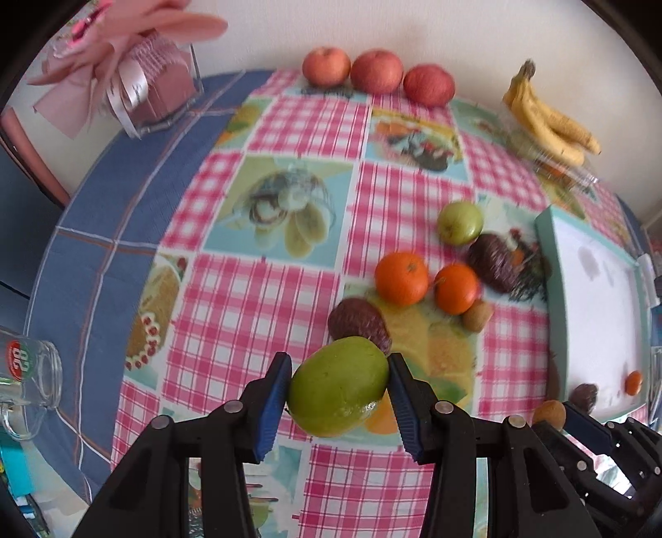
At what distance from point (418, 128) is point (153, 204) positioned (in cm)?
31.6

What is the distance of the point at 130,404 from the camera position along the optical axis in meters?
0.146

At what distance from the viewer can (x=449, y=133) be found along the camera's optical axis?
0.257 m

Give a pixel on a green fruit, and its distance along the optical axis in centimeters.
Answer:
[337, 387], 9.6 centimeters

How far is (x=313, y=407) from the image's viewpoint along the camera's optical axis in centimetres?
9.5

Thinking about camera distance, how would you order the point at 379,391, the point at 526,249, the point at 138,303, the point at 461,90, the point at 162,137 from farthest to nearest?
the point at 461,90 → the point at 162,137 → the point at 526,249 → the point at 138,303 → the point at 379,391

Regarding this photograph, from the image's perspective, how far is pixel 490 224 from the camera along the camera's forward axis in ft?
0.703

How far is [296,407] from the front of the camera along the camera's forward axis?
0.325 ft

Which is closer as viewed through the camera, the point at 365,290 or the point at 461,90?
the point at 365,290

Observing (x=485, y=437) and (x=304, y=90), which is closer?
(x=485, y=437)

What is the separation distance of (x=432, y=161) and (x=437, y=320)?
0.565ft

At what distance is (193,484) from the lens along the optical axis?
12.7 cm

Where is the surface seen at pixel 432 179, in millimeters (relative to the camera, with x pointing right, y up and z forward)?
(99, 112, 225)

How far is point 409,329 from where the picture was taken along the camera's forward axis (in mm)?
180

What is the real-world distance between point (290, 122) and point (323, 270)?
0.192 meters

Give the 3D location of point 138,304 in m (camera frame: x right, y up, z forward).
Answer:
(-0.173, -0.012, 0.175)

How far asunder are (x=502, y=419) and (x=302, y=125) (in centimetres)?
35.4

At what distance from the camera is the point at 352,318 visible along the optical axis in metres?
0.154
